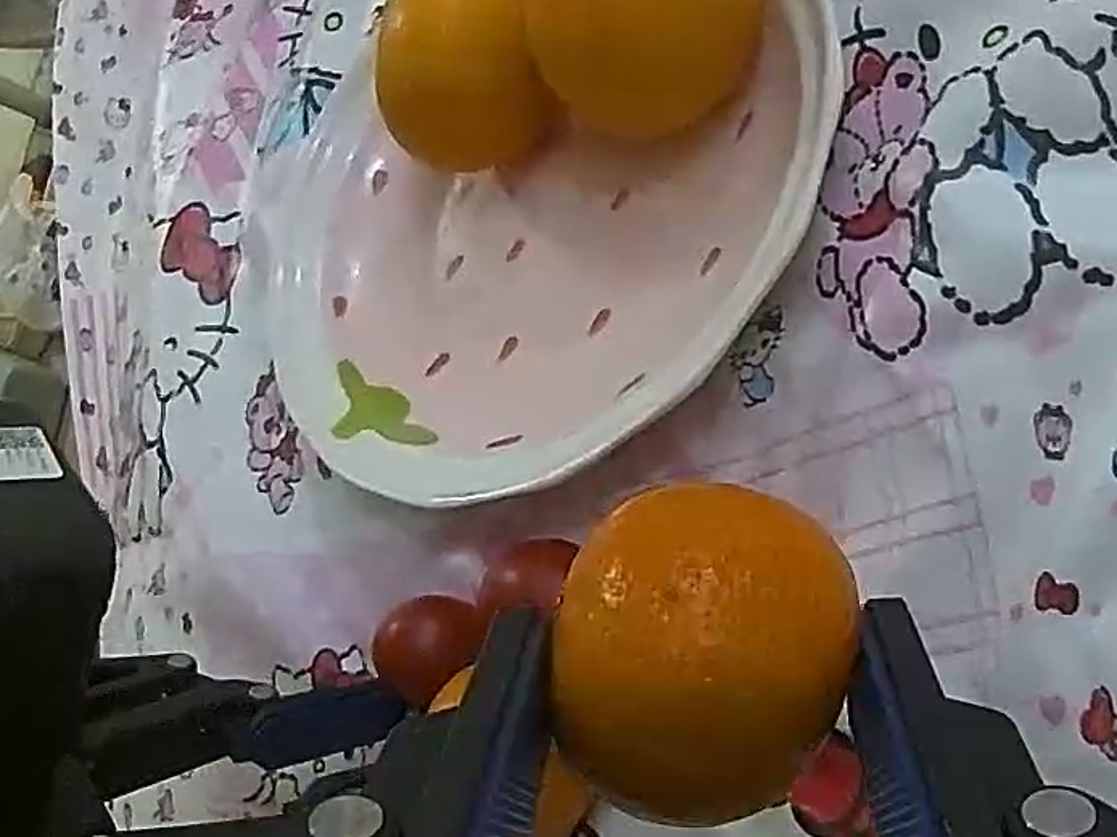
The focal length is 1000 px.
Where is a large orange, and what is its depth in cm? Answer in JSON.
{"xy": [708, 606], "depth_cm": 10.4}
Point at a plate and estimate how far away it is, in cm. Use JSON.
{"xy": [467, 337], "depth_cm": 28.9}
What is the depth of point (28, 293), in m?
1.684
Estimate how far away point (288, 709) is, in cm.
23.2
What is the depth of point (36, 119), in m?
2.249
